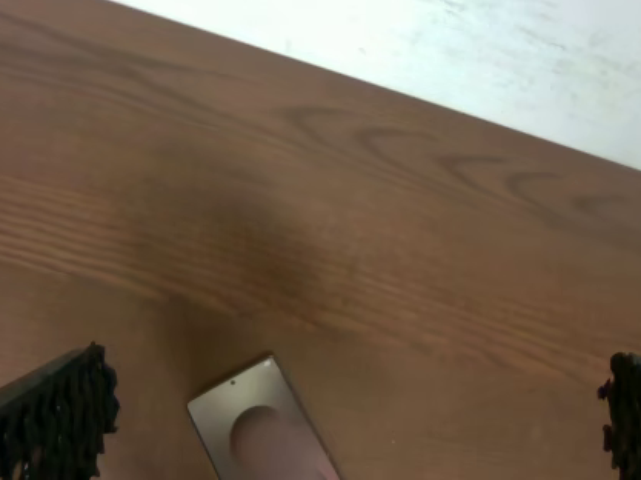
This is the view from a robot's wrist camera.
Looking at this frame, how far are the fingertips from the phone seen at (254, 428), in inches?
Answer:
12.9 in
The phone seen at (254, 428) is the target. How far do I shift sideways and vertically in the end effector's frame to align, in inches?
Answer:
3.5 in left; 9.8 in down
